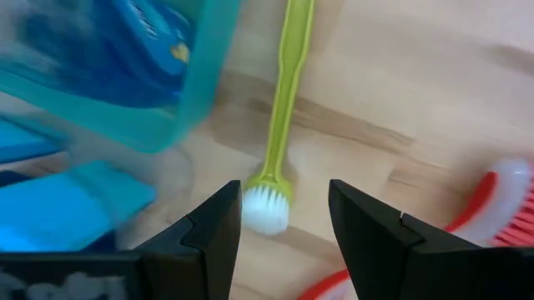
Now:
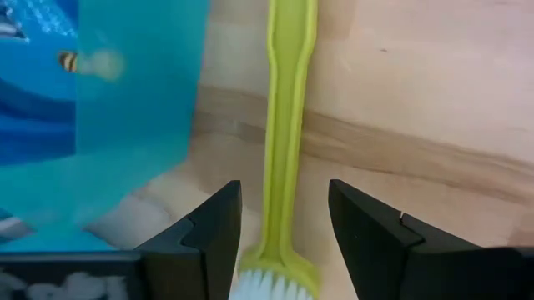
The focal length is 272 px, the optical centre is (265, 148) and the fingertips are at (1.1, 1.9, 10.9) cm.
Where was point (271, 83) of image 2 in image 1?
[278, 79]
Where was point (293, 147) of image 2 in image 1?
[287, 119]
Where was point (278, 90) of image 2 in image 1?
[283, 81]
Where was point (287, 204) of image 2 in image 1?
[283, 148]
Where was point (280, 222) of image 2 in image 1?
[276, 160]
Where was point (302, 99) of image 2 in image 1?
[295, 90]
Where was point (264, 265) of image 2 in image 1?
[264, 182]
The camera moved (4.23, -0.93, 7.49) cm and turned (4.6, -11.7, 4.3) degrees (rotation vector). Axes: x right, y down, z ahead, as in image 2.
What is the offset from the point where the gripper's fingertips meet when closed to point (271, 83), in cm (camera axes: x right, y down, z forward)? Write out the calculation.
Match in image 1: (278, 79)
Lens distortion: small
Without the rotation = (278, 79) rotated by (-4.6, 11.7, -4.3) degrees = (330, 97)
Disparity in x = 330 - 271 = 59 px
Pixels from centre = 330 - 265 = 65 px
Depth = (focal length · move right - pixels from centre · move ahead) / disparity = (272 · 4.23 - 65 · 7.49) / 59 = (1150.56 - 486.85) / 59 = 663.71 / 59 = 11.2 cm
Right of the camera = (x - centre x) · depth / focal length = (271 - 265) · 11.2 / 272 = 0.2 cm
Down from the camera = (y - centre y) · depth / focal length = (83 - 148) · 11.2 / 272 = -2.7 cm
From the fingertips = (right, down, depth) - fingertips = (0.2, -2.7, 11.2) - (1.1, 1.9, 10.9) = (-0.9, -4.6, 0.3) cm
Between the fingers? no
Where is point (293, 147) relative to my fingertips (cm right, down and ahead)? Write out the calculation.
Match in image 1: (287, 119)
Lens distortion: small
Without the rotation = (287, 119) rotated by (-4.6, 11.7, -4.3) degrees = (343, 137)
Disparity in x = 343 - 293 = 50 px
Pixels from centre = 343 - 265 = 78 px
Depth = (focal length · move right - pixels from centre · move ahead) / disparity = (272 · 4.23 - 78 · 7.49) / 50 = (1150.56 - 584.22) / 50 = 566.34 / 50 = 11.3 cm
Right of the camera = (x - centre x) · depth / focal length = (293 - 265) · 11.3 / 272 = 1.2 cm
Down from the camera = (y - centre y) · depth / focal length = (147 - 148) · 11.3 / 272 = 0.0 cm
From the fingertips = (right, down, depth) - fingertips = (1.2, 0.0, 11.3) - (1.1, 1.9, 10.9) = (0.1, -1.9, 0.4) cm
Between the fingers? maybe
